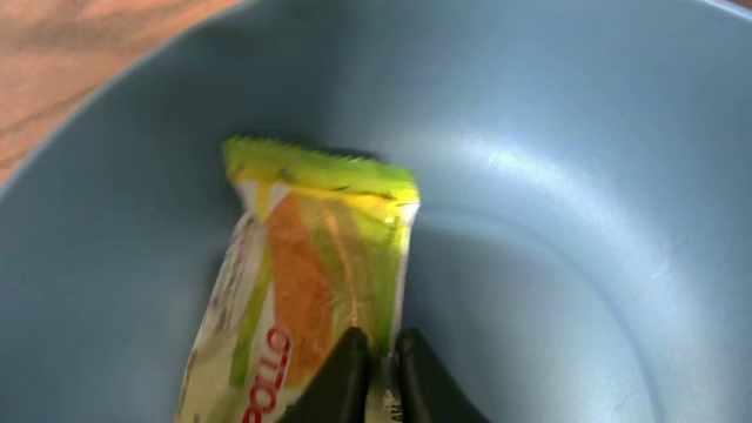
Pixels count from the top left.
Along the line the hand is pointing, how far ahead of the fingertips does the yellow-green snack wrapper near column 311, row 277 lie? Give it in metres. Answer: Looks like 0.013 m.
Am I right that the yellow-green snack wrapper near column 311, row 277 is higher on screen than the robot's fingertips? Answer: Yes.
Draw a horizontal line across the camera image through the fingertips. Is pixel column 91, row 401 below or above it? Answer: In the camera image, pixel column 91, row 401 is below the fingertips.
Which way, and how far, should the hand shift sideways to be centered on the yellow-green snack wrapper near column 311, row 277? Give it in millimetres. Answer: Estimate: 17 mm left.
